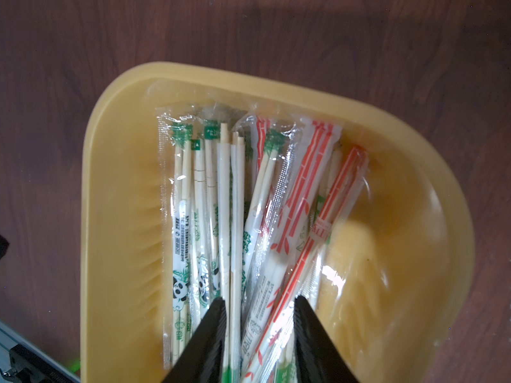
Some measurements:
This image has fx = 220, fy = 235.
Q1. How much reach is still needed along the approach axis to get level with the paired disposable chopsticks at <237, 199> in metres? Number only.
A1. 0.047

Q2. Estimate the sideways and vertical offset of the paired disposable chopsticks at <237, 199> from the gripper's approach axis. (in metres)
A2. left 0.017; up 0.027

